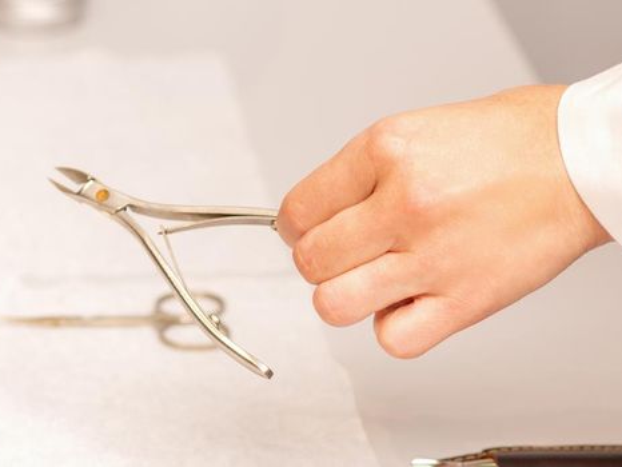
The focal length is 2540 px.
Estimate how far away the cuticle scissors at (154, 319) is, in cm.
100.5
